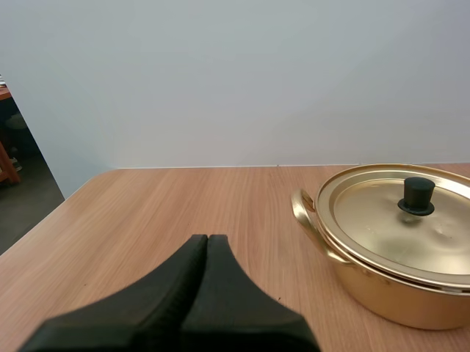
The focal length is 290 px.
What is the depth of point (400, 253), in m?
0.21
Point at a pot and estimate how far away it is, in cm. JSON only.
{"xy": [389, 224], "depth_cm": 23.6}
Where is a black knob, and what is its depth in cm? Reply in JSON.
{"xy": [416, 203], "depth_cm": 23.8}
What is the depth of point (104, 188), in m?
0.49
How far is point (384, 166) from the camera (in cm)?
31.4
